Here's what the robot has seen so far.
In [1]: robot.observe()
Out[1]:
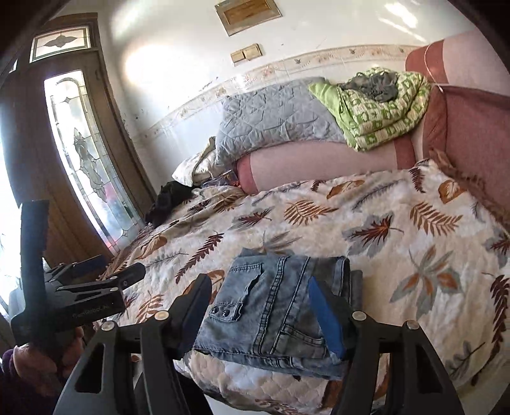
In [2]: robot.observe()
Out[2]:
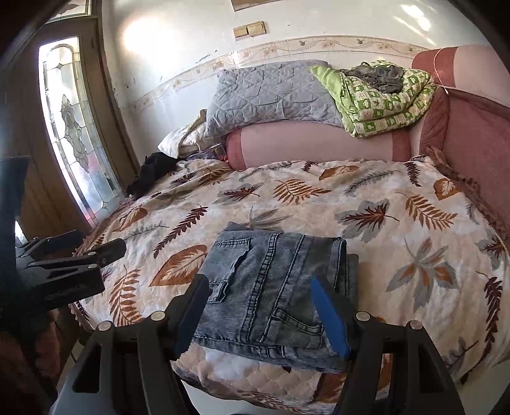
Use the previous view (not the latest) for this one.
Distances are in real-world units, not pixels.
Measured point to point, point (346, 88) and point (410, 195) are 51 centimeters apart.
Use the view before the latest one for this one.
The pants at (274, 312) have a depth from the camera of 27 centimeters.
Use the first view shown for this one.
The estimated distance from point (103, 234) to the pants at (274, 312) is 128 centimeters.
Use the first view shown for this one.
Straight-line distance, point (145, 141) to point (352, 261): 160 centimeters.
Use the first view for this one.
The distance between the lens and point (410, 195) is 44 centimeters.
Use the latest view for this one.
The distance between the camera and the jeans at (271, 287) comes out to 25 centimeters.
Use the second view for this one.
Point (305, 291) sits 24 centimeters from the camera.
